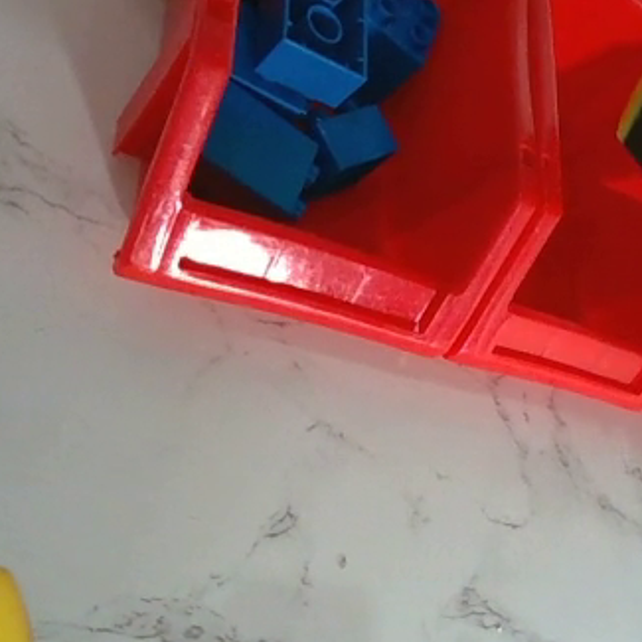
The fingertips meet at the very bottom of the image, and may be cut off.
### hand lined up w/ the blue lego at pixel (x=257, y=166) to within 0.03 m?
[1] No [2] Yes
[1] No

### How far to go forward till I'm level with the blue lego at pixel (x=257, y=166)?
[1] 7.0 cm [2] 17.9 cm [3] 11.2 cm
[2] 17.9 cm

